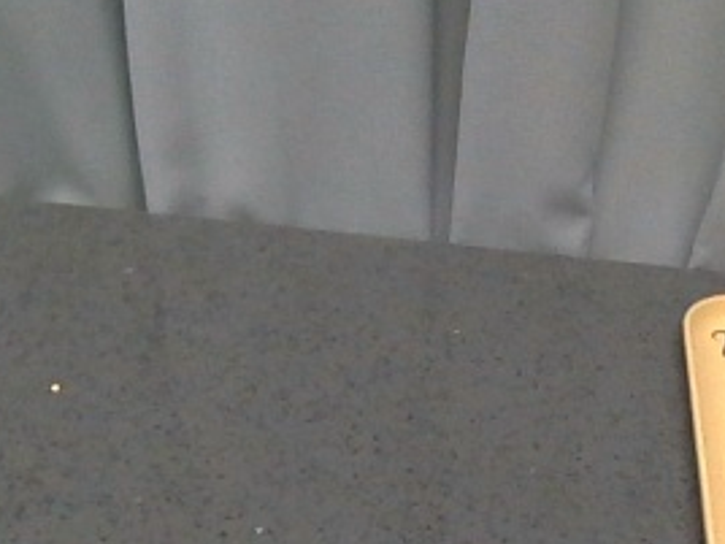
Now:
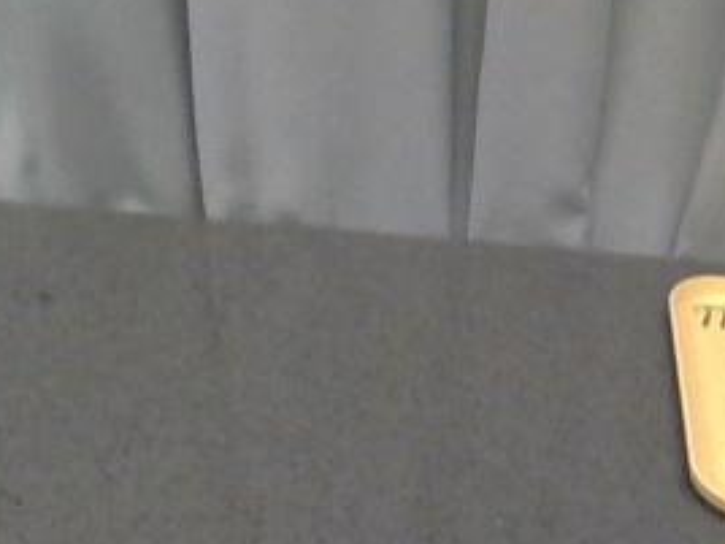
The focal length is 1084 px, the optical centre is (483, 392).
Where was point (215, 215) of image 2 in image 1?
[157, 208]
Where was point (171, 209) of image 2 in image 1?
[108, 201]
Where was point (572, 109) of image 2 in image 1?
[573, 96]
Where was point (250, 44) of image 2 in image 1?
[194, 12]
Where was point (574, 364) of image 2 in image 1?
[570, 402]
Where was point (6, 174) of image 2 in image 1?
out of view
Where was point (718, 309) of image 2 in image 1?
out of view
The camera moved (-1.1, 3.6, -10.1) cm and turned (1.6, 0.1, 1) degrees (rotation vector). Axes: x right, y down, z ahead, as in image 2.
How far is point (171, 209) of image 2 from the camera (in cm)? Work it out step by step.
Match in image 1: (108, 201)
Lens distortion: small
With the camera's turn undone = (108, 201) rotated by (-1.6, -0.1, -1) degrees = (105, 239)
Parallax in x = 105 − 171 = -66 px
Pixels from centre = 105 − 483 = -378 px
Depth = (focal length × move right − pixels from centre × move ahead) / parallax = (1084 × (-1.1) − (-378) × (-10.1)) / (-66) = (-1192.4 − 3817.8) / (-66) = -5010.2 / (-66) = 75.9 cm
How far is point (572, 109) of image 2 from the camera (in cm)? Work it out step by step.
Match in image 1: (573, 96)
Lens distortion: small
With the camera's turn undone = (573, 96) rotated by (-1.6, -0.1, -1) degrees = (566, 127)
Parallax in y = 127 − 109 = 18 px
Pixels from centre = 127 − 392 = -265 px
Depth = (focal length × move down − pixels from centre × move ahead) / parallax = (1084 × 3.6 − (-265) × (-10.1)) / 18 = (3902.4 − 2676.5) / 18 = 1225.9 / 18 = 68.1 cm
